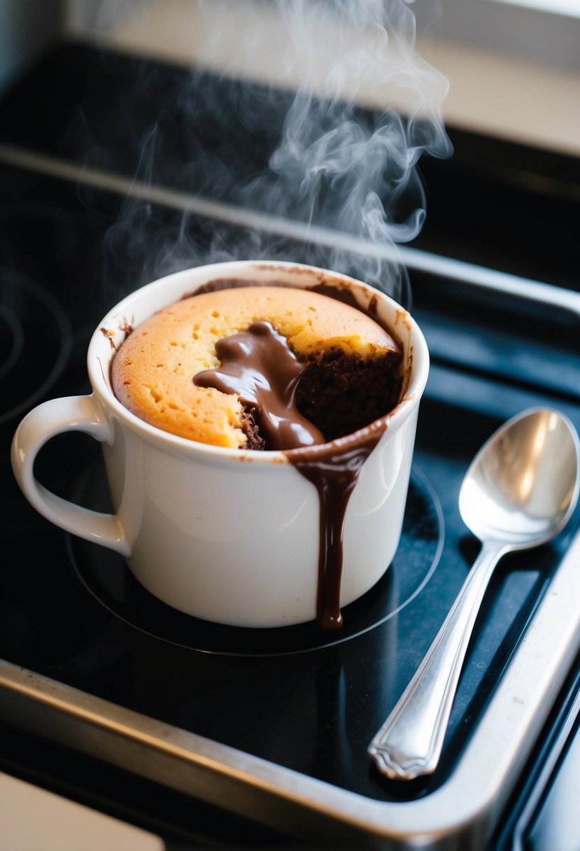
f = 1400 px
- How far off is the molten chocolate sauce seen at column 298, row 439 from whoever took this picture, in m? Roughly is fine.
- The molten chocolate sauce seen at column 298, row 439 sits about 0.38 m away.
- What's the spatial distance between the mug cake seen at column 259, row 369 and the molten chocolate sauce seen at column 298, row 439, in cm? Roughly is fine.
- Approximately 3 cm.
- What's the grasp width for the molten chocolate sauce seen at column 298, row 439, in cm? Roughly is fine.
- 3 cm
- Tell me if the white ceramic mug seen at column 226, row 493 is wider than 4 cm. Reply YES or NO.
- YES
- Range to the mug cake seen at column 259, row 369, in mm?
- 401 mm.
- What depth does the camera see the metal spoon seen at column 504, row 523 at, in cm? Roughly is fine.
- 42 cm, roughly.
